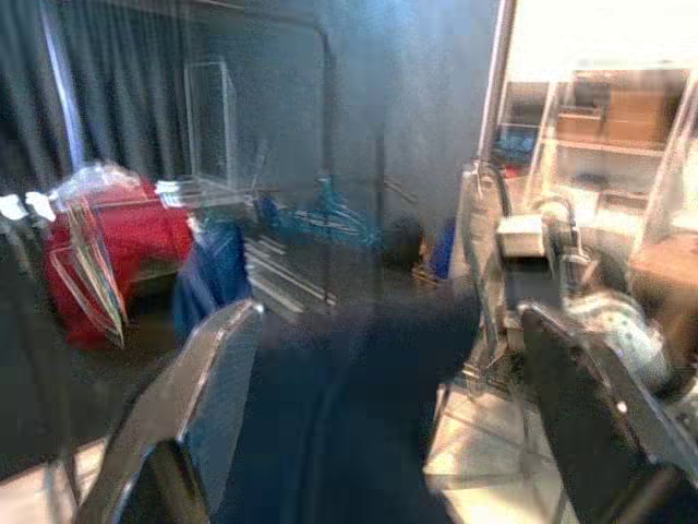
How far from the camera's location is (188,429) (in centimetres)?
6.8

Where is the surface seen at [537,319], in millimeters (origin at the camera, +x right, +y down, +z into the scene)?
(41, 13, 99)

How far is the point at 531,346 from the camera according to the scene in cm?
10.0

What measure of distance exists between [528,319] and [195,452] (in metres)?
0.075

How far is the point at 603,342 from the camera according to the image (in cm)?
9.0

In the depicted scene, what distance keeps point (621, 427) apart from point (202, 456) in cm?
6.7

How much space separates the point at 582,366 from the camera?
8.2cm

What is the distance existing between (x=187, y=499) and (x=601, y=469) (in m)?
0.068

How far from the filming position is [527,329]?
103mm

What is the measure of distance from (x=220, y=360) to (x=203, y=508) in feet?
0.078

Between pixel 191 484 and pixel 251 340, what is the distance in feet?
0.112

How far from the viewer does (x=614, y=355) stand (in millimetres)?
85

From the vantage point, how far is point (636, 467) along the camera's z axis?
0.067m

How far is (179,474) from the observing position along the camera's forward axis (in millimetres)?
67

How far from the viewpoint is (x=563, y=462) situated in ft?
0.279

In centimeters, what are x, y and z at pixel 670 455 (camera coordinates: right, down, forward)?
(4.8, 2.9, 6.6)

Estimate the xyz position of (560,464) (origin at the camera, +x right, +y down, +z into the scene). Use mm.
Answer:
(40, 40, 86)

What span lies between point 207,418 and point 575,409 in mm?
66
